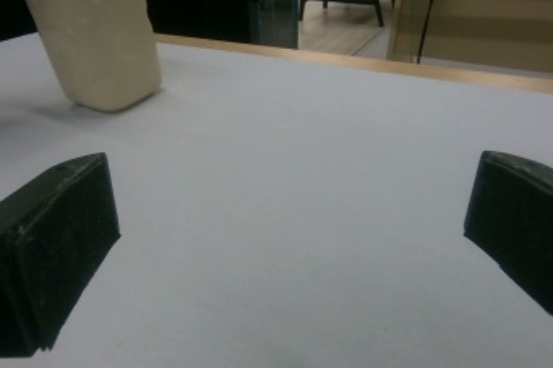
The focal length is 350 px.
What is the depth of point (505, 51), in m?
1.296
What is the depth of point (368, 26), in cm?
310.5
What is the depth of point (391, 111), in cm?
31.7
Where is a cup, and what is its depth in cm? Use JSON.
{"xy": [94, 31], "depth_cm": 29.4}
